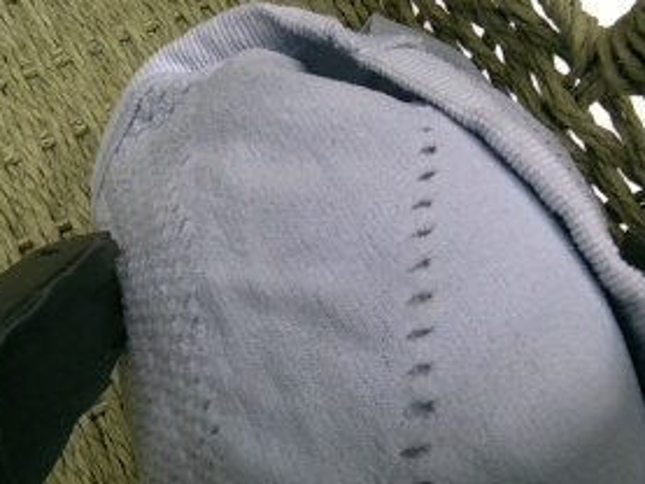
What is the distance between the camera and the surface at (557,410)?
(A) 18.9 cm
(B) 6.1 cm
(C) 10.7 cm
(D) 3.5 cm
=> B
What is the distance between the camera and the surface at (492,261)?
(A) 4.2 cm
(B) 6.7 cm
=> B
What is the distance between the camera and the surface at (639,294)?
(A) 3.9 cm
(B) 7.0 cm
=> B
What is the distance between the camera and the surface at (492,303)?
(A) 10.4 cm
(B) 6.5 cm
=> B
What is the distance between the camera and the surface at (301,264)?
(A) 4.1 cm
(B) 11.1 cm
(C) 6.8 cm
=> C
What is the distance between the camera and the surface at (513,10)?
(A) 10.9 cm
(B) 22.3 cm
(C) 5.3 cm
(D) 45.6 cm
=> A
